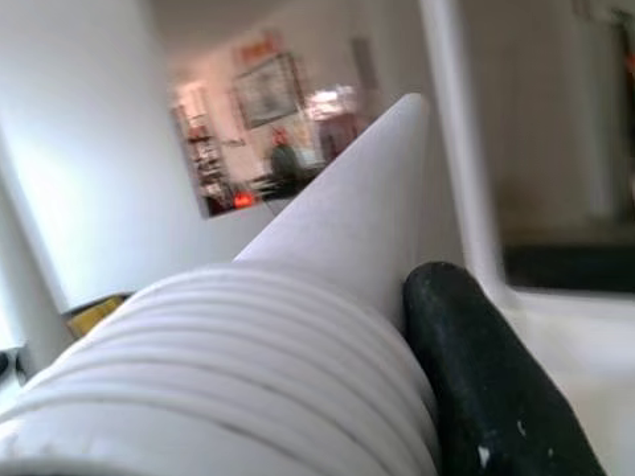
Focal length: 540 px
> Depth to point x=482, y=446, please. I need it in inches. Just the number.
2.2
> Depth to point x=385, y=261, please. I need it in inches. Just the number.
3.4
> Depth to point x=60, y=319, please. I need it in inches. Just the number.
15.3
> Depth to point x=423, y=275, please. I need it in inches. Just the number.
3.1
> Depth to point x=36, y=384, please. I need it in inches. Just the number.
2.2
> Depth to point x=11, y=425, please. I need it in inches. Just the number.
2.0
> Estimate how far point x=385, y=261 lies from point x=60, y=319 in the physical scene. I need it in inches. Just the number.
14.3
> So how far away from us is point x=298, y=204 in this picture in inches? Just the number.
3.9
